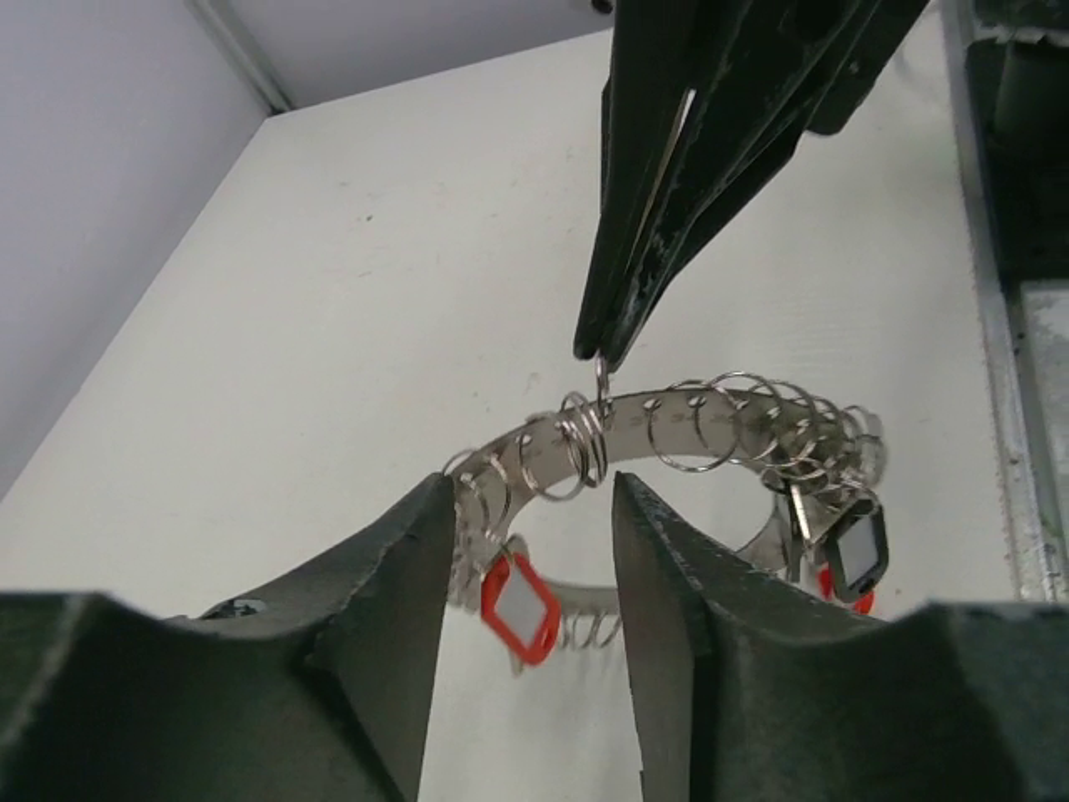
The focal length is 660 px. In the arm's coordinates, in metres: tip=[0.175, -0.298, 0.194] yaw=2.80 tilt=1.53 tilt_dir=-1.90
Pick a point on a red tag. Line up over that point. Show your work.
Red tag: pixel (521, 609)
Spot straight below the gripper: (686, 681)
Error right in the picture ≈ -0.022 m
Error up in the picture ≈ -0.010 m (as if seen from straight overhead; perspective puts the point's pixel above the landing spot)
Picture right, in the arm's axes = (cos(yaw), sin(yaw)) = (cos(2.80), sin(2.80)) = (-0.942, 0.335)
Picture up, in the arm's axes = (-sin(yaw), cos(yaw)) = (-0.335, -0.942)
Move = error right · picture right + error up · picture up = -0.022 · (-0.942, 0.335) + (-0.010) · (-0.335, -0.942) = (0.024, 0.002) m
Target = tip + move = (0.175, -0.298) + (0.024, 0.002) = (0.199, -0.296) m
Length of the move = √(0.024² + 0.002²) = 0.024 m
Lined up already (within 0.02 m)? 0.024 ≥ 0.02, so no
